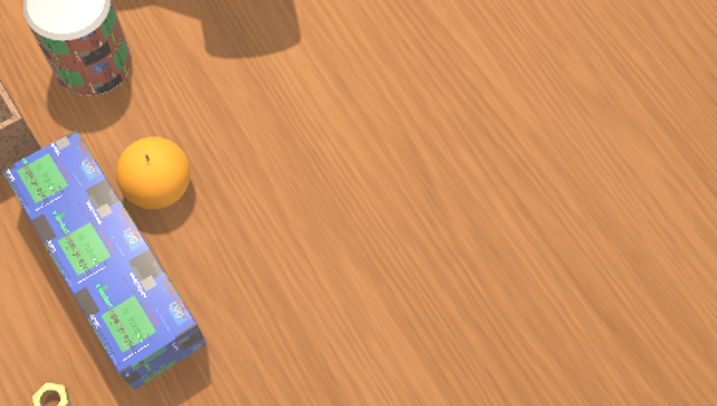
Of the can near (78,31) and pixel (380,24), which is a longer way from the camera? Answer: Pixel (380,24)
Pixel (449,385) — depth? Answer: 81.2 centimeters
How far from the camera would you say pixel (209,230) is? Answer: 85.5 centimeters
Between pixel (282,223) and the can near (78,31), what's the distance? Answer: 24.5 centimeters
